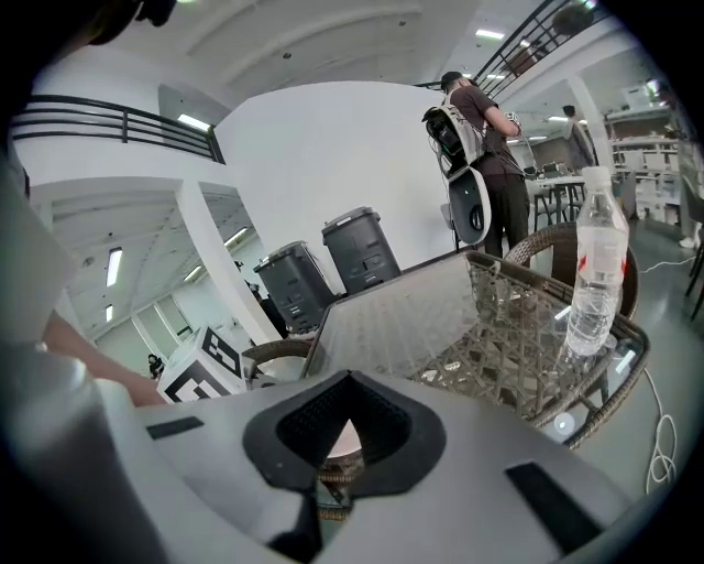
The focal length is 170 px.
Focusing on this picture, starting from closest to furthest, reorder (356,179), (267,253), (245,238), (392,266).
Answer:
1. (392,266)
2. (356,179)
3. (267,253)
4. (245,238)

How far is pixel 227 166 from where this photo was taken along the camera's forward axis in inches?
70.22

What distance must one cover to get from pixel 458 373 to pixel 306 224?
224.2 centimetres

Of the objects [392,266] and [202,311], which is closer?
[392,266]

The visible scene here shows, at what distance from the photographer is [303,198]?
6.435 ft

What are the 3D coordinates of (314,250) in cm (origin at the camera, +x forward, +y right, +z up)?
(220.7, -53.1, 49.3)

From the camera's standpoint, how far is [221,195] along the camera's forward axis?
1884mm

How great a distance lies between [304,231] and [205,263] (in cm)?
125.4

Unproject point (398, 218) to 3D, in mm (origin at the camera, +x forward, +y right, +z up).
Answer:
(2022, 594, 882)

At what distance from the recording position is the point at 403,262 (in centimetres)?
223.7

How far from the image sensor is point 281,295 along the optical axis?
5.433 feet

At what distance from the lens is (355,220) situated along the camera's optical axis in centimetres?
137.2

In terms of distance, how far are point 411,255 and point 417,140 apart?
1.519 meters

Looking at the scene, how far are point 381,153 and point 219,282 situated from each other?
238.3cm

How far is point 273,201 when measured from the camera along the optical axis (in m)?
1.978

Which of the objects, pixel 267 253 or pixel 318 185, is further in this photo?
pixel 267 253

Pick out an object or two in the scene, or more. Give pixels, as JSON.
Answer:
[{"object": "water bottle", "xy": [594, 281]}]

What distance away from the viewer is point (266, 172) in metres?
1.829
